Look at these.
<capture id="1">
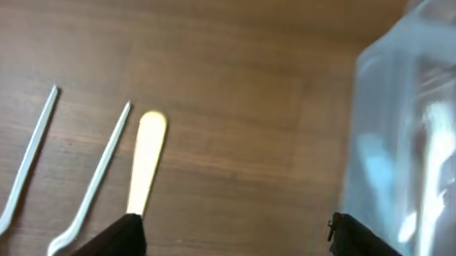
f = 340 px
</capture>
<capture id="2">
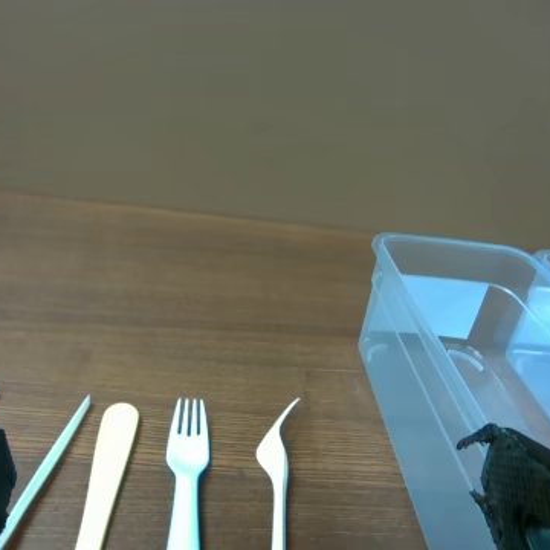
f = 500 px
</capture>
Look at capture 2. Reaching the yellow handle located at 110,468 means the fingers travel 0.080 m left, 0.153 m down and 0.136 m forward.
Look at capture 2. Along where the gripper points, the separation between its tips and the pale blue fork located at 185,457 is 0.149 m.
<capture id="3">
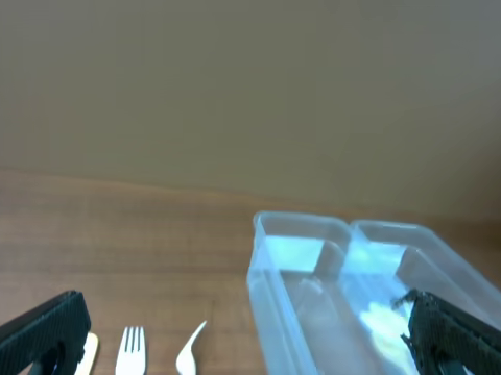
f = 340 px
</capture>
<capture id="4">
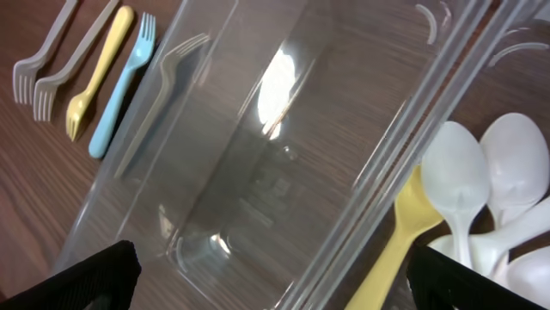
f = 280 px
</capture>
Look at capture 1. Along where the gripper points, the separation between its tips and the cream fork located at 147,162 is 0.167 m.
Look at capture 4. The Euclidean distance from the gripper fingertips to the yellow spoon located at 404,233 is 0.124 m.
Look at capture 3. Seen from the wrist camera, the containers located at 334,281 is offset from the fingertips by 0.120 m right.
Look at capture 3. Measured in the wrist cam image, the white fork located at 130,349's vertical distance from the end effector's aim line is 0.210 m down.
